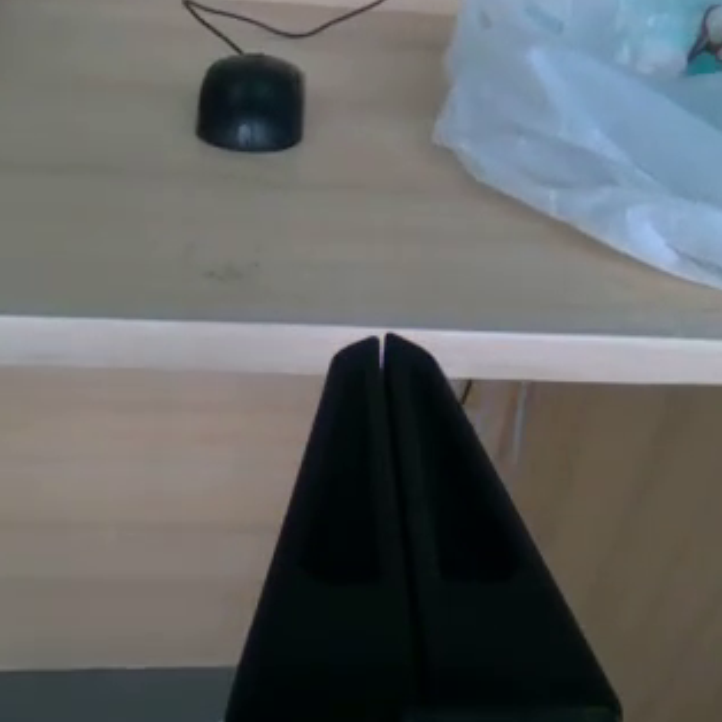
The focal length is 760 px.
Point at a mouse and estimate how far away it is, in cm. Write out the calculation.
Position in the image: (249, 111)
Endpoints: (198, 98), (304, 107)
Apparent span = √((304 − 198)² + (107 − 98)²) = 106 px
Physical span ≈ 5.0 cm
Distance from the camera = focal length × physical span ÷ apparent span = 760 × 5.0 ÷ 106 = 35.8 cm
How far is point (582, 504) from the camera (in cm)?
69.2
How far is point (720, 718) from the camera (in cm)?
55.1
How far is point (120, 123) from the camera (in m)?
0.353
